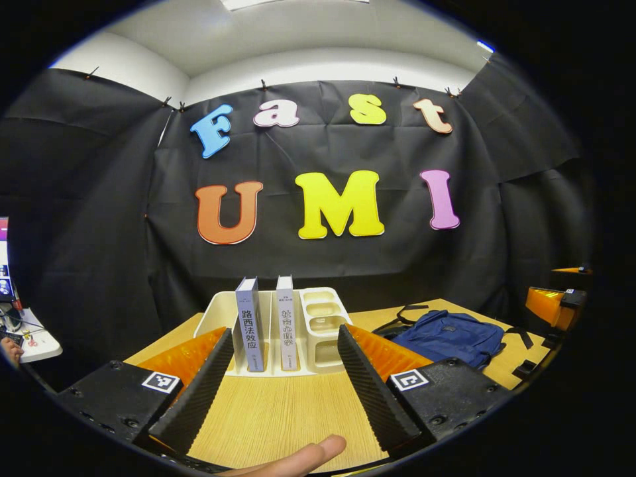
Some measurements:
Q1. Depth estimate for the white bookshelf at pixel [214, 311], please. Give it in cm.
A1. 47 centimeters

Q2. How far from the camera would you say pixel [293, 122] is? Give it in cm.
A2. 88 centimeters

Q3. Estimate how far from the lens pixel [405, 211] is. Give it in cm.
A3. 82 centimeters

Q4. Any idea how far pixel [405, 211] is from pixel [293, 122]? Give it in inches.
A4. 28 inches

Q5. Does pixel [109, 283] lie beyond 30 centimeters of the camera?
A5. yes

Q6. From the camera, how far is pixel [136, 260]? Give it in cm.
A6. 65 centimeters

